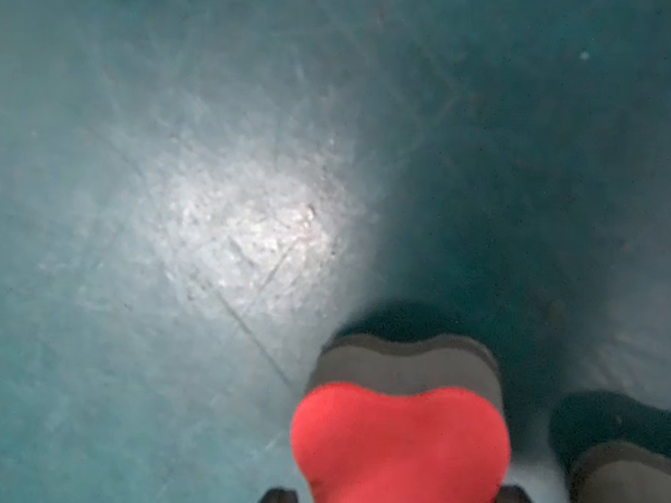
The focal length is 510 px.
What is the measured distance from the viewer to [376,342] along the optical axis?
0.101 metres

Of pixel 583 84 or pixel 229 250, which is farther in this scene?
pixel 229 250

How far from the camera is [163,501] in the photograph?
0.434 ft

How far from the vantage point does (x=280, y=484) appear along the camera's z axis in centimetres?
12.4

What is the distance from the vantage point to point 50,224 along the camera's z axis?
11.2cm

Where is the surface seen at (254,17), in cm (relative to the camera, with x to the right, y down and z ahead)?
(-1.4, -3.9, 9.1)

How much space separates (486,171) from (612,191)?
0.074ft

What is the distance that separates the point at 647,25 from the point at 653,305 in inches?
1.87

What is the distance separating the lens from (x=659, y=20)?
7.8 centimetres

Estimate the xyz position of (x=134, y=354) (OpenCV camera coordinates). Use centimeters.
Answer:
(-4.4, 2.1, 11.9)

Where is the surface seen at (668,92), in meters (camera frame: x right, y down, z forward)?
(0.056, -0.025, 0.081)

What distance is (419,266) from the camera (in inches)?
3.93

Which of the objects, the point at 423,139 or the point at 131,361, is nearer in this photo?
the point at 423,139

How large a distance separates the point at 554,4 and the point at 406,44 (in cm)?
2.5

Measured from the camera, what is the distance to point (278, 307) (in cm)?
10.8

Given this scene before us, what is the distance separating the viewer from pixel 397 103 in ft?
0.298

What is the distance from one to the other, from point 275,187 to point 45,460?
9.2cm

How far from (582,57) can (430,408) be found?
6.1 cm

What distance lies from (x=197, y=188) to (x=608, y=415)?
0.094 m

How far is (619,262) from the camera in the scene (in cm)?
9.2

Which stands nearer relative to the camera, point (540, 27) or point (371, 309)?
point (540, 27)
